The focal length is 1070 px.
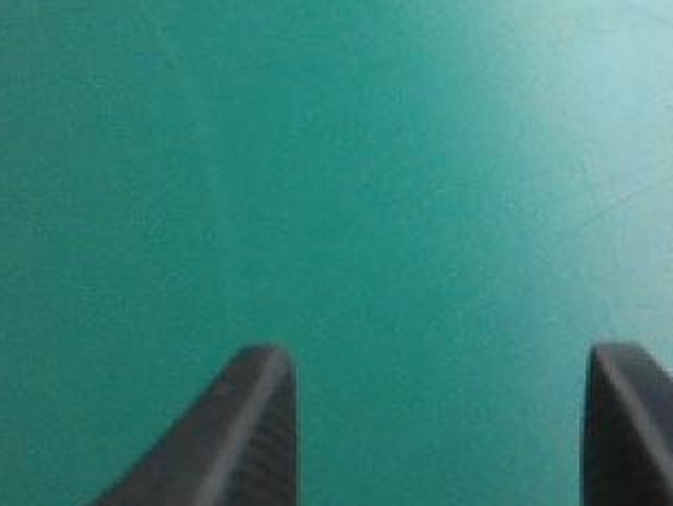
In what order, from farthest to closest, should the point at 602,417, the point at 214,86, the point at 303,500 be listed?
the point at 214,86 → the point at 303,500 → the point at 602,417

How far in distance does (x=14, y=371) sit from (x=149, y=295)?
0.07 meters

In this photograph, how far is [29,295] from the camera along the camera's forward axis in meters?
0.52

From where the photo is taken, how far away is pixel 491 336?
1.358 feet

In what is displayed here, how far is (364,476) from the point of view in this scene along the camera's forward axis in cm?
40.0

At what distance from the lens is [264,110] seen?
538mm

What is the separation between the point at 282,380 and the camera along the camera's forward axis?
0.11 m

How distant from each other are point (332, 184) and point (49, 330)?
0.14 metres

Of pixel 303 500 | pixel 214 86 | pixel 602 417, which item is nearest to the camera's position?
pixel 602 417

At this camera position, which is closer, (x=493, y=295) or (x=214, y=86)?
(x=493, y=295)

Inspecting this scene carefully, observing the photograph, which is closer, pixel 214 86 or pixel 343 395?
pixel 343 395

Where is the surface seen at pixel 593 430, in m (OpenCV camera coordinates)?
(0.027, 0.018, 0.112)

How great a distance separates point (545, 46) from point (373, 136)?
92 mm

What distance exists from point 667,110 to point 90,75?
32.2 centimetres

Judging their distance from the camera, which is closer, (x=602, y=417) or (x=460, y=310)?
(x=602, y=417)

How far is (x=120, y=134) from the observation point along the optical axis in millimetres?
567

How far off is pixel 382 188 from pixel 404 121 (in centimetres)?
4.0

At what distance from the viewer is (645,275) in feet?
1.33

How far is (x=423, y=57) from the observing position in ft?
1.71

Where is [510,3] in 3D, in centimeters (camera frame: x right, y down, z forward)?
(8.6, -12.4, 52.0)

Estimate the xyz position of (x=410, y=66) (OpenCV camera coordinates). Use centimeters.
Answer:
(3.6, -9.1, 51.9)

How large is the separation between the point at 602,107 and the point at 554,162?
0.115 ft

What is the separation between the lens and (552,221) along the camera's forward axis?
435mm
